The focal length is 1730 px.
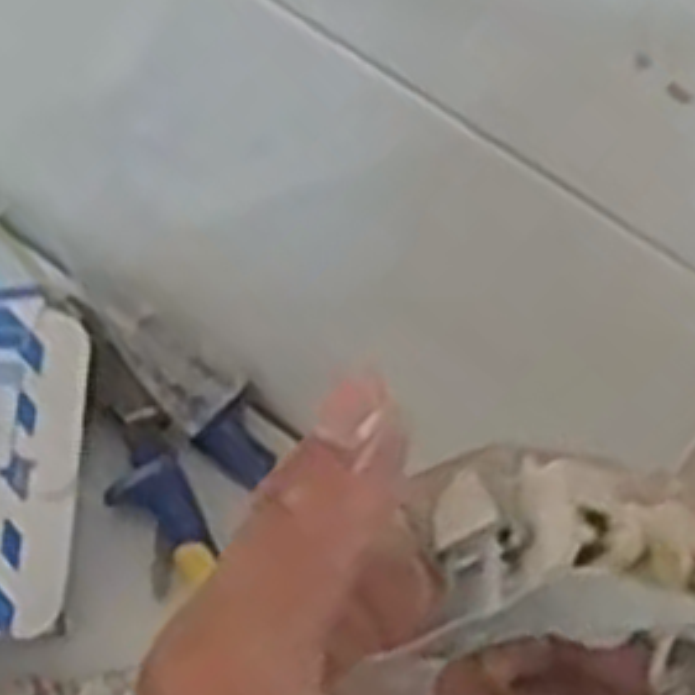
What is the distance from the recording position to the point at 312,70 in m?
0.609

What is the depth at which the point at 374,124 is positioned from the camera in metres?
0.610

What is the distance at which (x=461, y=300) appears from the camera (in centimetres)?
62.3

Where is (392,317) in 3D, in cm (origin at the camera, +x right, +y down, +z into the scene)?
(1.6, -1.1, 62.1)

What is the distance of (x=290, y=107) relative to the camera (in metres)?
0.613

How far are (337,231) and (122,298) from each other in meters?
0.080

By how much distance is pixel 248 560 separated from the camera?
0.975 feet

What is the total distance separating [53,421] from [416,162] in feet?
0.510

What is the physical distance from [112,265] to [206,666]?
0.350 meters

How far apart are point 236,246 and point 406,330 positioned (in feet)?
0.223

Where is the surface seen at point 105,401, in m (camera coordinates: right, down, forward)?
(-0.086, 0.019, 0.610)

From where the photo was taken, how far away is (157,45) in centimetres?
61.7

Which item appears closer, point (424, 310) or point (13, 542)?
point (13, 542)

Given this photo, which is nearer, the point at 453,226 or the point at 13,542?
the point at 13,542

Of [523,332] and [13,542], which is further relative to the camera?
[523,332]

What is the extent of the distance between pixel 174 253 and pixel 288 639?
13.47 inches

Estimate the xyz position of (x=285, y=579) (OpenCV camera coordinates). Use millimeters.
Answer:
(-11, 39, 295)

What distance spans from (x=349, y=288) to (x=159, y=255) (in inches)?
2.75

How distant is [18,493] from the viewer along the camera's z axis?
57.2cm

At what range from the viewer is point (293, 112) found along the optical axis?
61.3 cm

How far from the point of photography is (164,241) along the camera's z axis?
0.623m
